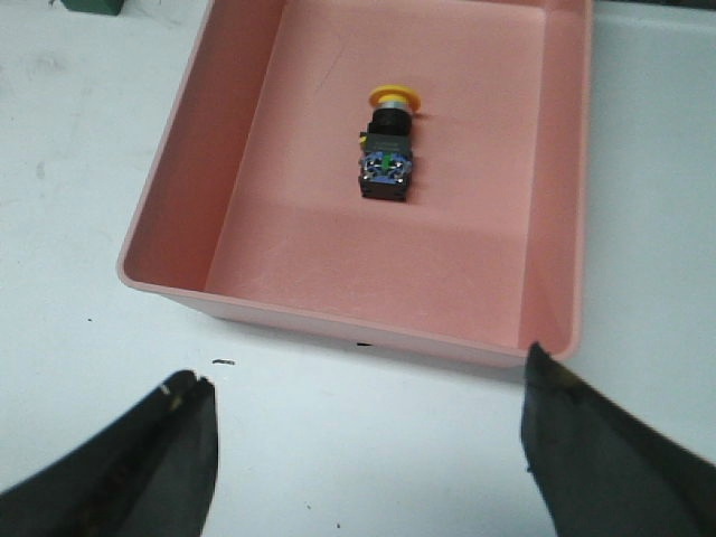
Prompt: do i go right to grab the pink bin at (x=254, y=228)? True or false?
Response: false

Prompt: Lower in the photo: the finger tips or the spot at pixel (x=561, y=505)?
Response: the spot at pixel (x=561, y=505)

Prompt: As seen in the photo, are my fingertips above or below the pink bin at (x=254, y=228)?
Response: below

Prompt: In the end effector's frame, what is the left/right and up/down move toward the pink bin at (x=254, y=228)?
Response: left by 78 mm, then down by 51 mm

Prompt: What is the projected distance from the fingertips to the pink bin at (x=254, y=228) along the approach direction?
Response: approximately 281 mm

